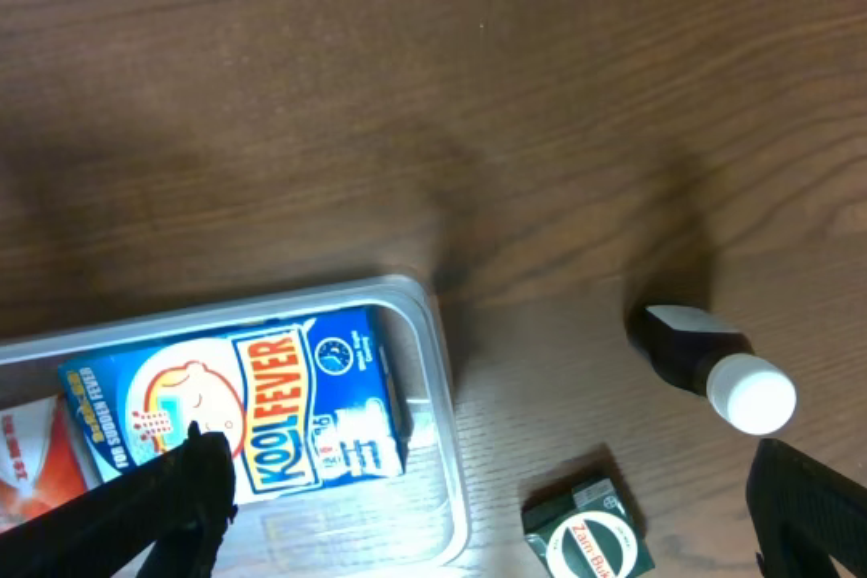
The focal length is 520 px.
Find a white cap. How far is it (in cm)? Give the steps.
Pixel: (748, 390)
Edges: (728, 422), (773, 365)
Apparent size = √((773 − 728)² + (422 − 365)²) = 73 px
Real size ≈ 3.0 cm
Distance = focal length × real size ÷ apparent size = 520 × 3.0 ÷ 73 = 21.4 cm
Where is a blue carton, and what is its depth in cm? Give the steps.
Pixel: (278, 382)
Edges: (87, 441), (390, 390)
Apparent size = √((390 − 87)² + (441 − 390)²) = 307 px
Real size ≈ 17.0 cm
Distance = focal length × real size ÷ apparent size = 520 × 17.0 ÷ 307 = 28.8 cm
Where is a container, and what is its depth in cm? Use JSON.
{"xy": [378, 527], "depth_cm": 34.4}
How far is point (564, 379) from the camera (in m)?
0.33
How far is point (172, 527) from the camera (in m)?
0.08
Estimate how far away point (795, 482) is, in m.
0.08
